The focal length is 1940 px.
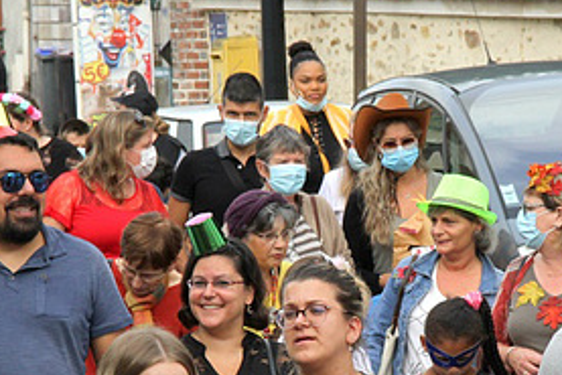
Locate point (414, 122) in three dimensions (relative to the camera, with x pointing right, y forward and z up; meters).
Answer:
(0.66, 9.64, 0.32)

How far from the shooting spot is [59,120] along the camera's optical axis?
2600cm

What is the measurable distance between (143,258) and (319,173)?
2962mm

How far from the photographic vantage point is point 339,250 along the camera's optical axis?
8.97 meters

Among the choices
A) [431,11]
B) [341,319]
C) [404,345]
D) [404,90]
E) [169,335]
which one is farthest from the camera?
[431,11]

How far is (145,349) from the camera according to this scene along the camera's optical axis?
442cm

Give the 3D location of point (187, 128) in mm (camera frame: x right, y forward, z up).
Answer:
(-749, 15668, 472)

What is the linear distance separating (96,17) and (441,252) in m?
7.88

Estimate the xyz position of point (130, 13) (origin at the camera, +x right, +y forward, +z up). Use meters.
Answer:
(-1.17, 15.26, 1.36)

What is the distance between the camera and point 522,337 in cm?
733

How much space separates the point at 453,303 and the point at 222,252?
90cm

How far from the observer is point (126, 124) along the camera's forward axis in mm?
9174

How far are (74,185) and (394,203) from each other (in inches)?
59.9

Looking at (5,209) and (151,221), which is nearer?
(5,209)

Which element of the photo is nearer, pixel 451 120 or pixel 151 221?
pixel 151 221

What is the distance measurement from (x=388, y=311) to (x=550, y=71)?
3410 mm

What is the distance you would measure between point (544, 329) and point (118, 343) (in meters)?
3.12

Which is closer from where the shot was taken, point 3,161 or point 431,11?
point 3,161

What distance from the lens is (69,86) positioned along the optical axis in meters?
26.5

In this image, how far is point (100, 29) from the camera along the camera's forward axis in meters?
15.1

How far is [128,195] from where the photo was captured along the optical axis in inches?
363

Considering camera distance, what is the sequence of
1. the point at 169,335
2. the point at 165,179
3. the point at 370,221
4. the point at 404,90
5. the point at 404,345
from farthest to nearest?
the point at 165,179 > the point at 404,90 > the point at 370,221 > the point at 404,345 > the point at 169,335

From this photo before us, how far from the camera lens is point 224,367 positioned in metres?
6.56
